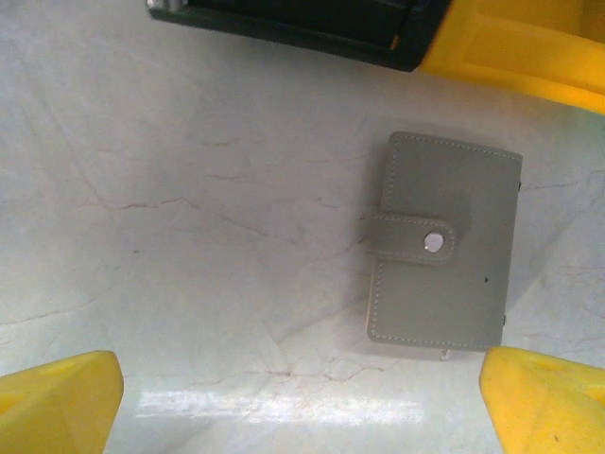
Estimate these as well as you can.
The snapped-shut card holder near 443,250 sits 179 mm from the camera.
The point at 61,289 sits 172 mm from the camera.
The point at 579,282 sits 221 mm from the camera.
